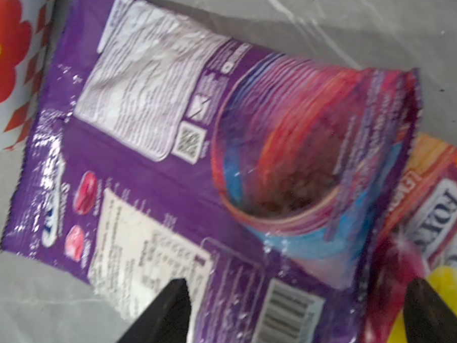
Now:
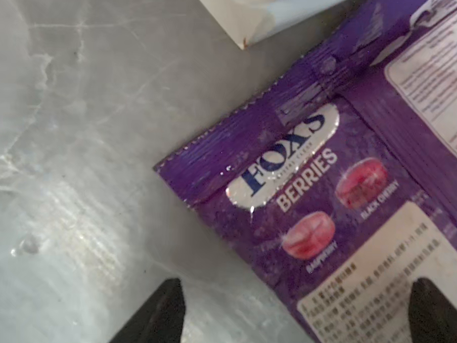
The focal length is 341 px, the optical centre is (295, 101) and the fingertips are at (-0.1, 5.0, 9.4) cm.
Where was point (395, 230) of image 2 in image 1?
[104, 213]
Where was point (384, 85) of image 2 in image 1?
[75, 118]
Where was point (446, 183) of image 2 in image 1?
[122, 161]
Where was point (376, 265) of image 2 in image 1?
[101, 243]
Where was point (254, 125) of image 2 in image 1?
[29, 195]
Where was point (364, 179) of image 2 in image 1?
[88, 189]
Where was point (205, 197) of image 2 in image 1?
[38, 250]
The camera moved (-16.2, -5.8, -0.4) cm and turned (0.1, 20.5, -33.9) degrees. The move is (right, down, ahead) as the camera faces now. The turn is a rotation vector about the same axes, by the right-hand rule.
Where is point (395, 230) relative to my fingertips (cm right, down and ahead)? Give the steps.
Same point in image 1: (104, 213)
Lens distortion: small
With the camera's turn undone = (104, 213) rotated by (-0.1, -20.5, 33.9) degrees = (-151, 38)
Disparity in x = -151 − 395 = -546 px
Pixels from centre = -151 − 295 = -446 px
Depth = (focal length × move right − pixels from centre × move ahead) / disparity = (341 × (-16.2) − (-446) × (-0.4)) / (-546) = (-5524.2 − 178.4) / (-546) = -5702.6 / (-546) = 10.4 cm
Right of the camera ≈ 3.1 cm
Down from the camera ≈ 3.7 cm
From the fingertips = (right, down, depth) − fingertips = (3.1, 3.7, 10.4) − (-0.1, 5.0, 9.4) = (3.2, -1.3, 1.0) cm
Would closing now pinch that exact spot? maybe
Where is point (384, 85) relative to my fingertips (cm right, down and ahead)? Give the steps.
Same point in image 1: (75, 118)
Lens distortion: small
With the camera's turn undone = (75, 118) rotated by (-0.1, -20.5, 33.9) degrees = (-109, -93)
Disparity in x = -109 − 384 = -493 px
Pixels from centre = -109 − 295 = -404 px
Depth = (focal length × move right − pixels from centre × move ahead) / disparity = (341 × (-16.2) − (-404) × (-0.4)) / (-493) = (-5524.2 − 161.6) / (-493) = -5685.8 / (-493) = 11.5 cm
Right of the camera = (x − centre x) × depth / focal length = (384 − 295) × 11.5 / 341 = 3.0 cm
Down from the camera = (y − centre y) × depth / focal length = (85 − 101) × 11.5 / 341 = -0.5 cm
From the fingertips = (right, down, depth) − fingertips = (3.0, -0.5, 11.5) − (-0.1, 5.0, 9.4) = (3.1, -5.5, 2.1) cm
Would closing now pinch that exact spot? no
